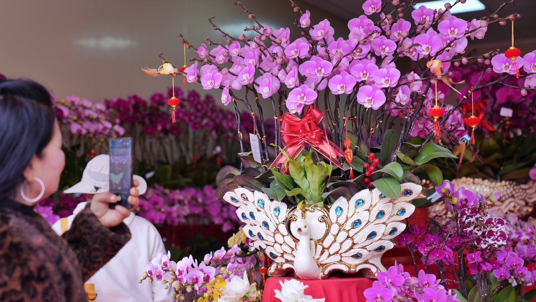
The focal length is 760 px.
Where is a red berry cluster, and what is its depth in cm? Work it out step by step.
Position in the image: (370, 167)
Opposite edges: (366, 183), (374, 153)
Size in pixels = √((374 − 366)² + (183 − 153)²) = 31 px
Real size ≈ 8.3 cm
Distance = focal length × real size / size in pixels = 760 × 8.3 / 31 = 203.5 cm
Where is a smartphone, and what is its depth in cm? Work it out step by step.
Position in the image: (121, 170)
Opposite edges: (120, 205), (121, 137)
Size in pixels = √((121 − 120)² + (205 − 137)²) = 68 px
Real size ≈ 16.0 cm
Distance = focal length × real size / size in pixels = 760 × 16.0 / 68 = 178.8 cm
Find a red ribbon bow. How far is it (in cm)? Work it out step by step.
Position in the image: (306, 135)
Opposite edges: (277, 118), (342, 151)
Size in pixels = √((342 − 277)² + (151 − 118)²) = 73 px
Real size ≈ 20.8 cm
Distance = focal length × real size / size in pixels = 760 × 20.8 / 73 = 216.5 cm
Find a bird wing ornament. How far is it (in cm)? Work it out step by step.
Position in the image: (325, 231)
Opposite edges: (246, 233), (405, 226)
Size in pixels = √((405 − 246)² + (233 − 226)²) = 159 px
Real size ≈ 44.0 cm
Distance = focal length × real size / size in pixels = 760 × 44.0 / 159 = 210.3 cm
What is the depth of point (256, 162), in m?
2.347
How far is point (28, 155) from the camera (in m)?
1.653
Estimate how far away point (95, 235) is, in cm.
187.0
